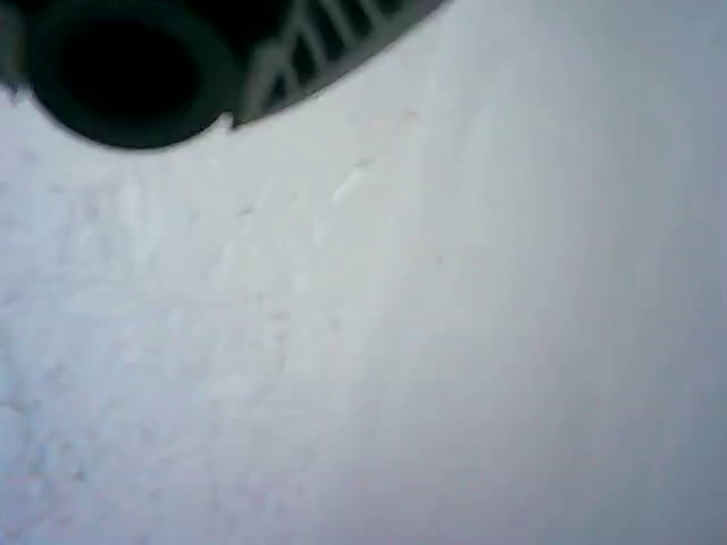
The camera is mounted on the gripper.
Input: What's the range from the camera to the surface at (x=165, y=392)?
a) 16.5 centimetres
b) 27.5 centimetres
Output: b) 27.5 centimetres
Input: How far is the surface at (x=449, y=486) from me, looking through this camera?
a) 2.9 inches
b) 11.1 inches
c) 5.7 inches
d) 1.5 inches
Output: b) 11.1 inches
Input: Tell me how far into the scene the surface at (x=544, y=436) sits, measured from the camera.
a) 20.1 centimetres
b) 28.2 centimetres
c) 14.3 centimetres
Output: b) 28.2 centimetres
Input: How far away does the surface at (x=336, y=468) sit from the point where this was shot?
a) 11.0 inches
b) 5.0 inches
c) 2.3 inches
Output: a) 11.0 inches
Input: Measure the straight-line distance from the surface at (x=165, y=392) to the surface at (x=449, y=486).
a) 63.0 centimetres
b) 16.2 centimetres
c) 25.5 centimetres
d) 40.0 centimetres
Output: b) 16.2 centimetres
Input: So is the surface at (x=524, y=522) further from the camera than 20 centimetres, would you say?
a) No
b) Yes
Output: b) Yes
